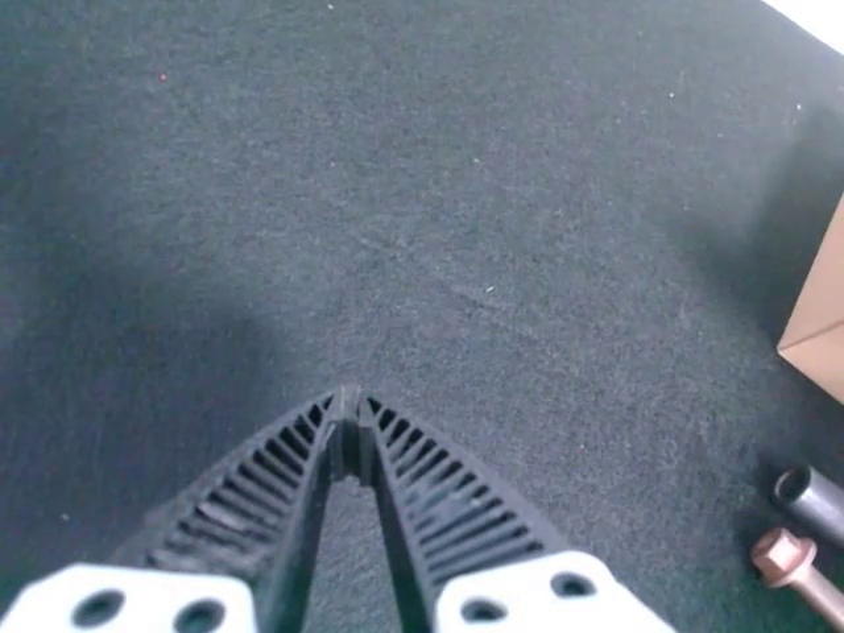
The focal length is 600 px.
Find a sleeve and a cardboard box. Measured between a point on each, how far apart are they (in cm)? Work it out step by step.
Sleeve: at (807, 499), depth ≈ 19.0 cm
Cardboard box: at (818, 331), depth ≈ 21.7 cm
Gap across the image ≈ 5.6 cm
Depth gap = 21.7 − 19.0 = 2.7 cm
Total distance = √(gap across the image² + depth gap²) = √(5.6² + 2.7²) = 6.2 cm
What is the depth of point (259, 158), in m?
0.206
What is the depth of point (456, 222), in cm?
21.8
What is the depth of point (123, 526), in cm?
14.8
